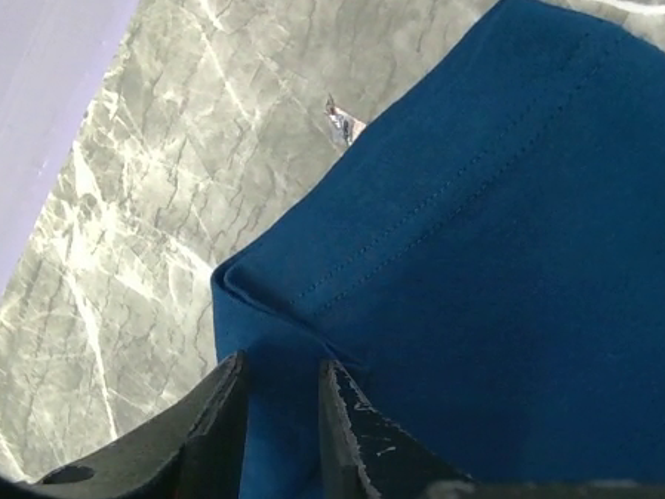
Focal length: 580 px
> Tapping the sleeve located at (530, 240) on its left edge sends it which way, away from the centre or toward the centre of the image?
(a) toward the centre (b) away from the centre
b
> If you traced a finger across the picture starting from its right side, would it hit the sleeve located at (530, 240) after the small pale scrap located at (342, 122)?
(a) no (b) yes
a
